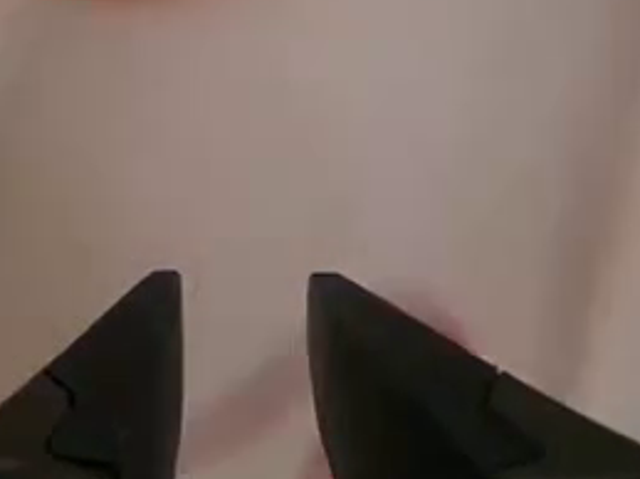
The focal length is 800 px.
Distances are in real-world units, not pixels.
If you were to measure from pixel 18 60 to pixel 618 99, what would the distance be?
132mm

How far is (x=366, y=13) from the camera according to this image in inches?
6.49

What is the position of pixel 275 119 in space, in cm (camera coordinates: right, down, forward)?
(-0.9, -2.4, 15.7)

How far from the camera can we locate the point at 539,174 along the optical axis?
7.20 inches

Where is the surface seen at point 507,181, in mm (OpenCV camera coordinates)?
(39, -13, 180)

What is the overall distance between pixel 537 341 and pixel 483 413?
0.384ft

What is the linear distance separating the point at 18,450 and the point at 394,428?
0.035 metres

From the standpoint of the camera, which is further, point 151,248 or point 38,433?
point 151,248

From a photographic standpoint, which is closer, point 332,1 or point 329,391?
point 329,391

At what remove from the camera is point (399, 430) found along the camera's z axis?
0.077m

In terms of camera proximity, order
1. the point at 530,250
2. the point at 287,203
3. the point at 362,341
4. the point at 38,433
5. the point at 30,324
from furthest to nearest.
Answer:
the point at 530,250, the point at 287,203, the point at 30,324, the point at 362,341, the point at 38,433

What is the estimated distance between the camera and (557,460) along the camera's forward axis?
0.208 feet

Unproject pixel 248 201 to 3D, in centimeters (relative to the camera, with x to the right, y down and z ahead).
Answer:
(-1.4, -0.7, 15.5)

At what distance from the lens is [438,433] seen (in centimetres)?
6.9

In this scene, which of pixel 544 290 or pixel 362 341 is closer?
pixel 362 341

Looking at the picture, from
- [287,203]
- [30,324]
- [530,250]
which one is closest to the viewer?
[30,324]

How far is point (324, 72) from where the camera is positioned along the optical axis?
0.161 m

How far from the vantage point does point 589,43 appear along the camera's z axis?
188 millimetres

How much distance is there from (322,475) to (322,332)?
73 millimetres

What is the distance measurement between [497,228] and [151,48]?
82mm

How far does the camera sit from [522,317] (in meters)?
0.181

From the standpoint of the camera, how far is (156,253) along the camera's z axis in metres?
0.147

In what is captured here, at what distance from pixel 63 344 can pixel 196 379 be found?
0.026 meters
